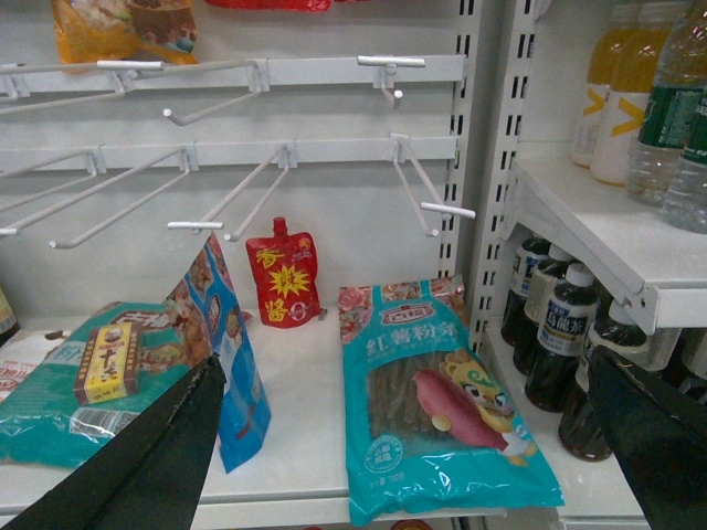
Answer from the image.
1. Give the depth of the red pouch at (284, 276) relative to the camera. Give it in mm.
667 mm
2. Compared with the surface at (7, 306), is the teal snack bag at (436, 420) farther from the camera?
no
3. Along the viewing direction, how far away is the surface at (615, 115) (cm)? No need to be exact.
49 cm
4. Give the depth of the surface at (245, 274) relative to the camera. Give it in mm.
708 mm
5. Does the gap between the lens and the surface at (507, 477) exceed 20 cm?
yes
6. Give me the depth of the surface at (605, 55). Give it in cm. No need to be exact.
52 cm
